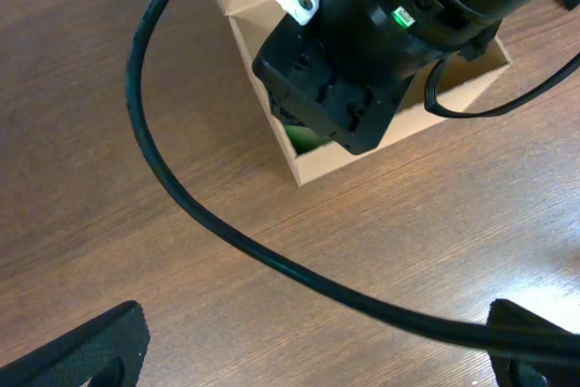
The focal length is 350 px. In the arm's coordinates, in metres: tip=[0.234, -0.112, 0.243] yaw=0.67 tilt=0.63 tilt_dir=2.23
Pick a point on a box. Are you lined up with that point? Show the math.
Box: at (254, 15)
Going straight down, the gripper lands at: (317, 274)
Offset right in the picture ≈ -0.056 m
Offset up in the picture ≈ 0.215 m
Picture right, in the arm's axes = (cos(yaw), sin(yaw)) = (cos(0.67), sin(0.67)) = (0.784, 0.621)
Picture up, in the arm's axes = (-sin(yaw), cos(yaw)) = (-0.621, 0.784)
Move = offset right · picture right + offset up · picture up = -0.056 · (0.784, 0.621) + 0.215 · (-0.621, 0.784) = (-0.177, 0.134) m
Goal = tip + move = (0.234, -0.112) + (-0.177, 0.134) = (0.057, 0.022) m
Distance to move = √((-0.177)² + 0.134²) = 0.222 m
Lined up (within 0.02 m)? 0.222 ≥ 0.02, so no
